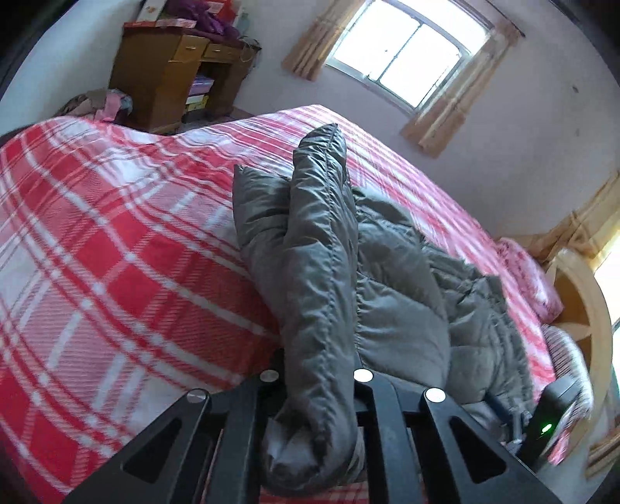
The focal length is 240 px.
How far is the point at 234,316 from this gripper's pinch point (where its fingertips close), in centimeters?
6.8

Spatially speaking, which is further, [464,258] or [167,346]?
[464,258]

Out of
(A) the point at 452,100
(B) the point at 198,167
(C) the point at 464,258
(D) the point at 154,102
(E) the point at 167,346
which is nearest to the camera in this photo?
(E) the point at 167,346

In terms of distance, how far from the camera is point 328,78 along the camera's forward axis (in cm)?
162.0

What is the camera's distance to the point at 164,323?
13.4cm

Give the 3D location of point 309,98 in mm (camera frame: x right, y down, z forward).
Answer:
(-27, -1518, 1766)

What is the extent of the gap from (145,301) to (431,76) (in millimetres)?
2509

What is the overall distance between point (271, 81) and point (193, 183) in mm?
2182

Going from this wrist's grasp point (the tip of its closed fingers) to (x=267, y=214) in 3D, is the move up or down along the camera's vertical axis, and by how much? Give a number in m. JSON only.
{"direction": "up", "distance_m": 0.071}

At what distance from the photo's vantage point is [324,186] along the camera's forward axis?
0.451 feet

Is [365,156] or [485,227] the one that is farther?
[485,227]

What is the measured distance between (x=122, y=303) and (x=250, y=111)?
239.8 centimetres

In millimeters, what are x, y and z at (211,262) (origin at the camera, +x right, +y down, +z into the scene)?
(-83, -4, 185)

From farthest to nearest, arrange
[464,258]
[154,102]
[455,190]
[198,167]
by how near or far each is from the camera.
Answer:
[455,190], [154,102], [464,258], [198,167]

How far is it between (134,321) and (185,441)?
0.112 m

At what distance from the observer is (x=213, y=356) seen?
0.463 feet

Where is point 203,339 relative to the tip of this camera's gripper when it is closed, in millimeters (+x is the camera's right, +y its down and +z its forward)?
(-73, 13, 14)

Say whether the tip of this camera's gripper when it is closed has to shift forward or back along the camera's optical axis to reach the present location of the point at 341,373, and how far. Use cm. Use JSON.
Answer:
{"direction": "back", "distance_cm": 5.5}

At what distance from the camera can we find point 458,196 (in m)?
2.029

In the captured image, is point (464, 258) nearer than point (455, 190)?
Yes

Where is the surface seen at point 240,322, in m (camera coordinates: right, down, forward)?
(-0.053, 0.040, 0.167)

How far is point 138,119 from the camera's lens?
0.989m

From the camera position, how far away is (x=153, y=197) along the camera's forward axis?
0.191 m

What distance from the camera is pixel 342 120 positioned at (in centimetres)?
106.2

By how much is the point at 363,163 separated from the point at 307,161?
0.537 meters

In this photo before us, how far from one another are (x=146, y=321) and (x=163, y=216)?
10.4cm

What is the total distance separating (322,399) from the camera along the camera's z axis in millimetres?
67
